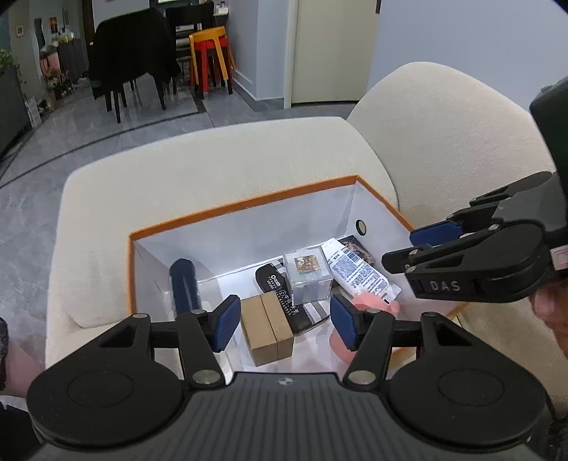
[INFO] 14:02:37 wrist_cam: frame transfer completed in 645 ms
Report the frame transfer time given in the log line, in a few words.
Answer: 645 ms
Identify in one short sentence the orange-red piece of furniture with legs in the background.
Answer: It is a stool.
Along the viewing direction, how far away is the dark blue tube located at (183, 284) in meters?
Answer: Depth: 0.266 m.
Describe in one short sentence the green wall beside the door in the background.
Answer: The wall beside the door is not green; it is a pale bluish grey.
Which of the spot at pixel (477, 53) or the white lotion tube located at (358, 271) is the shorter distance from the camera?
Answer: That would be the white lotion tube located at (358, 271).
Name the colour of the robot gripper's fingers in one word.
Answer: Black
